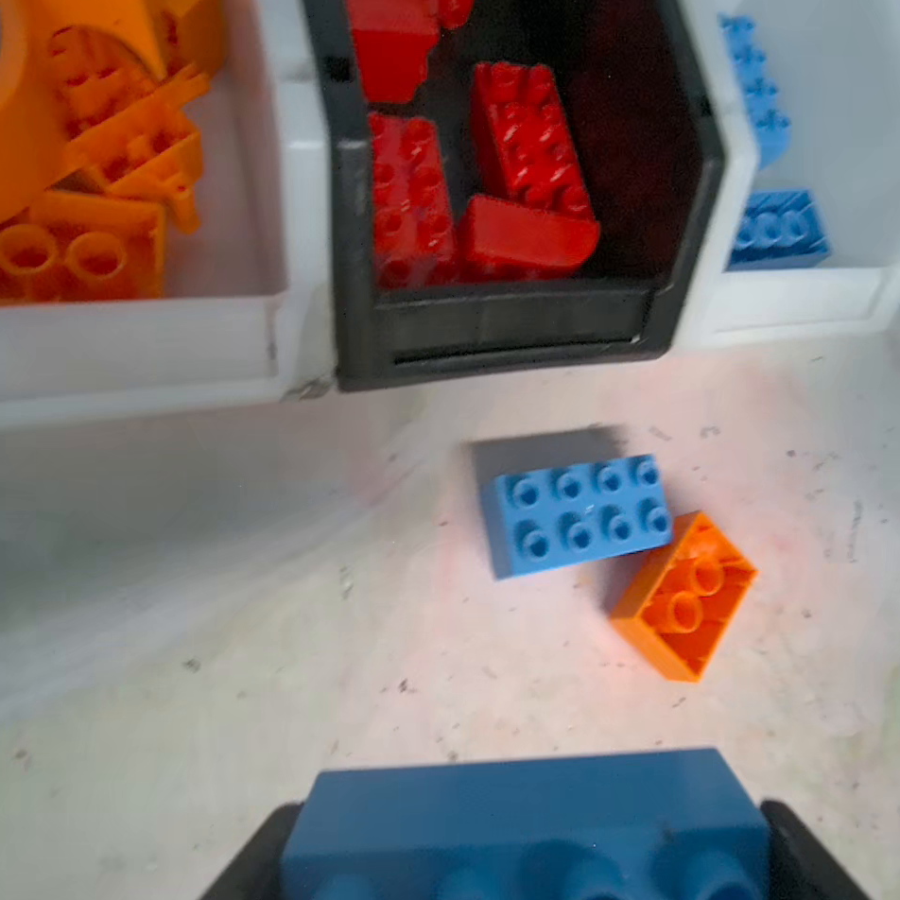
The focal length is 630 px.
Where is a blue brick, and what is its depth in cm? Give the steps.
Location: (591, 867)
Endpoints: (281, 864), (768, 864)
Span in pixels = 768 − 281 = 487 px
Physical span ≈ 5.8 cm
Depth = focal length × physical span ÷ span in pixels = 630 × 5.8 ÷ 487 = 7.5 cm
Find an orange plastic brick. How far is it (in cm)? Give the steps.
Location: (673, 614)
Endpoints: (647, 659), (725, 536)
Span in pixels = √((725 − 647)² + (659 − 536)²) = 146 px
Physical span ≈ 5.1 cm
Depth = focal length × physical span ÷ span in pixels = 630 × 5.1 ÷ 146 = 22.0 cm
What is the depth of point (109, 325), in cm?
15.1
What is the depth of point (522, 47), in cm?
27.3
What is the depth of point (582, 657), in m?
0.227
